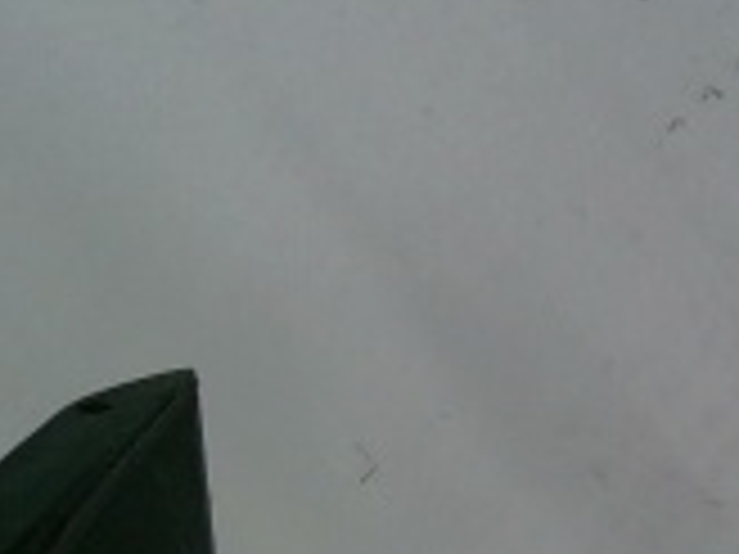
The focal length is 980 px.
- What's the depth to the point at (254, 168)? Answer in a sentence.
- From the viewpoint of this photo, the point at (254, 168) is 231mm away.
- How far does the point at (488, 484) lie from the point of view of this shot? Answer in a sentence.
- Judging by eye, the point at (488, 484) is 218mm from the camera.
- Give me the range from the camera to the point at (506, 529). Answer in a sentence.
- The image puts the point at (506, 529) at a depth of 216mm.
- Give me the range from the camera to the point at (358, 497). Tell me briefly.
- The point at (358, 497) sits 222mm from the camera.
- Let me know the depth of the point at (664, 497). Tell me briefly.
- The point at (664, 497) lies at roughly 212mm from the camera.
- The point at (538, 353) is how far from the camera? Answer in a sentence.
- The range from the camera to the point at (538, 353) is 219mm.
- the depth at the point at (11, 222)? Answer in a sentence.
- The image puts the point at (11, 222) at a depth of 238mm.
